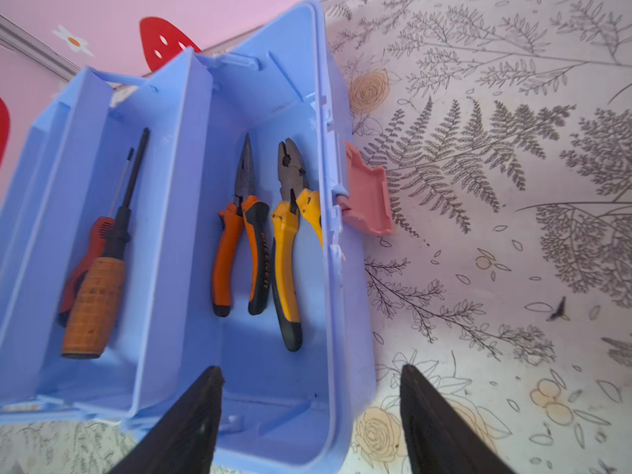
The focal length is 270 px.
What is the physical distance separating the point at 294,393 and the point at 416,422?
0.130 metres

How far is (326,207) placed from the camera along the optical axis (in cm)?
13.3

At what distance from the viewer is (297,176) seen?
22.4cm

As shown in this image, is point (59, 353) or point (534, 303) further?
point (59, 353)

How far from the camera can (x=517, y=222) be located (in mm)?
157

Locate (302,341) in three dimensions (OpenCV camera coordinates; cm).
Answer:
(-1.0, 7.1, 19.4)

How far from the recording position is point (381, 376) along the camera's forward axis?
0.170m

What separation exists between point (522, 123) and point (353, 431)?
210 millimetres

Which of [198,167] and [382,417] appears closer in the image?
[382,417]

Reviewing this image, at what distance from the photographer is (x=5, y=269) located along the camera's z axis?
18.4 cm

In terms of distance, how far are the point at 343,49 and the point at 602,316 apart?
26.9 cm

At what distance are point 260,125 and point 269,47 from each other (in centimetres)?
7.3

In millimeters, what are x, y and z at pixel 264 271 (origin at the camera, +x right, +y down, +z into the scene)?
(-42, 26, 217)

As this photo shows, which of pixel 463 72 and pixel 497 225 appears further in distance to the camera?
pixel 463 72

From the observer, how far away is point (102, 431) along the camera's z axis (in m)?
0.288

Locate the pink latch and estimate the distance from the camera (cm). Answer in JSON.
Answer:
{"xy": [366, 192], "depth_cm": 18.2}

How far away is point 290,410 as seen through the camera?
6.92 inches

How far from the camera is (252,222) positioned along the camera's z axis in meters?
0.229
